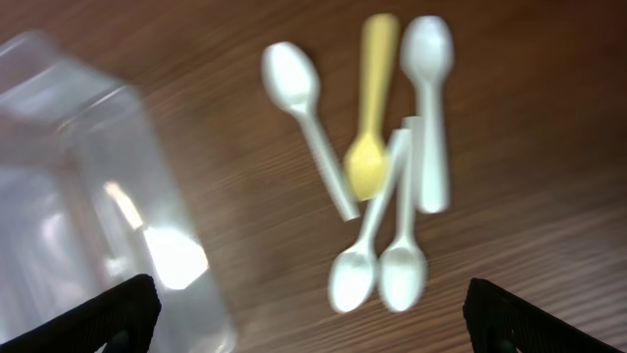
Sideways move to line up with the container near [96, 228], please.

The lateral move that lines the hand up with the container near [96, 228] is 22.9cm to the left.

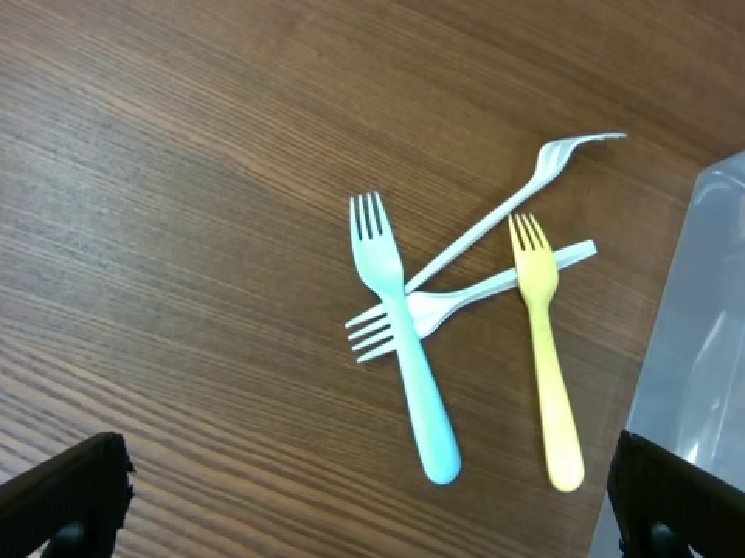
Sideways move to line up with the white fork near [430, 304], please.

The lateral move that lines the hand up with the white fork near [430, 304] is 3.2cm to the right.

